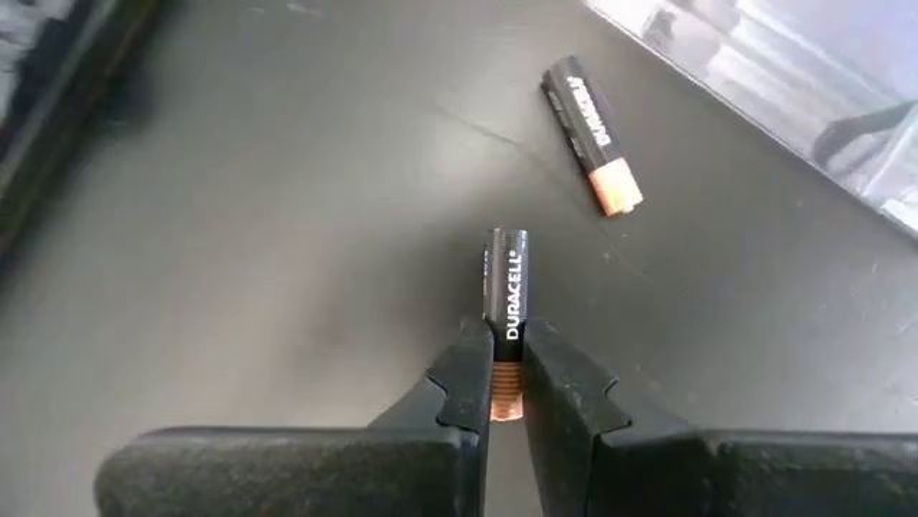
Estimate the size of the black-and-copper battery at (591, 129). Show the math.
Actual size ≈ 4.5 cm
Edges: (558, 60), (630, 209)
Apparent size = sqrt((630 - 558)^2 + (209 - 60)^2) = 165 px
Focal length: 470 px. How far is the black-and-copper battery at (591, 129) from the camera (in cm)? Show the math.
Distance = focal length * actual size / apparent size = 470 * 4.5 / 165 = 12.8 cm
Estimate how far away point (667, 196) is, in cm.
13.0
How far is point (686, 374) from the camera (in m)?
0.132
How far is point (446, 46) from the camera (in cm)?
12.9
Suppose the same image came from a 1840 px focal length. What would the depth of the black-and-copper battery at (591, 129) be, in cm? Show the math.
Distance = focal length * actual size / apparent size = 1840 * 4.5 / 165 = 50.2 cm
